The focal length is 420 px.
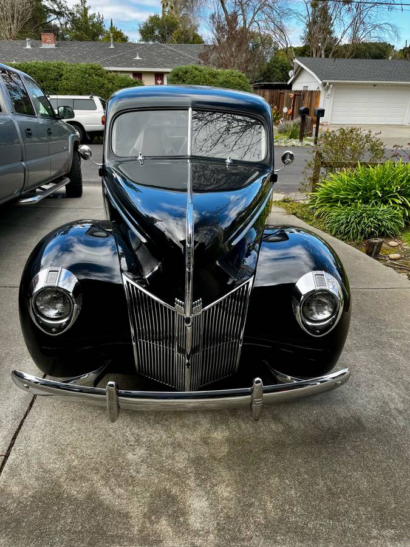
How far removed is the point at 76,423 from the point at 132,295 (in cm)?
89

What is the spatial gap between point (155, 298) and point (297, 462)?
115cm

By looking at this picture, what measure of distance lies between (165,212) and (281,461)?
148cm

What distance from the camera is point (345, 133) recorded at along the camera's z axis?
7188 millimetres

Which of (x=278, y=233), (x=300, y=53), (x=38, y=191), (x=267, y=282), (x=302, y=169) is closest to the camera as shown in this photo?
(x=267, y=282)

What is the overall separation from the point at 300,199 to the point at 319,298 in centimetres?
619

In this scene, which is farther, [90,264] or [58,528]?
[90,264]

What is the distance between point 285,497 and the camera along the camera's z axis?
6.56 feet

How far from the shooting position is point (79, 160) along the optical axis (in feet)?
25.3

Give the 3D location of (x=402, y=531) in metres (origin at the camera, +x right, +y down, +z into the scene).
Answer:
(0.87, 1.14, 1.85)

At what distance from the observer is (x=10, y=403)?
2.51 metres

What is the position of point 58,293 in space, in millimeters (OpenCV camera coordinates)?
(-732, 102, 2096)

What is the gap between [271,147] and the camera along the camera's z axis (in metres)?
3.75

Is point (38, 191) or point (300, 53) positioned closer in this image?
point (38, 191)

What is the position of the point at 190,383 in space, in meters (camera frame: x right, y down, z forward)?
(-0.07, 0.55, 2.11)

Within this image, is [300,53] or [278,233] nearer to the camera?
[278,233]

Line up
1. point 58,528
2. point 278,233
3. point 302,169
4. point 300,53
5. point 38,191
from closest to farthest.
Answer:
1. point 58,528
2. point 278,233
3. point 38,191
4. point 302,169
5. point 300,53

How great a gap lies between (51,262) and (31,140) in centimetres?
384

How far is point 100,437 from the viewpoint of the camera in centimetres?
231

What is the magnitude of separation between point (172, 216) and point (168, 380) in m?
0.88

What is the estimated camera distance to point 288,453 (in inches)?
88.5

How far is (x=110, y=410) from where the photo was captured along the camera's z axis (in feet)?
6.34

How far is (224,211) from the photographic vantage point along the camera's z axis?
7.93ft
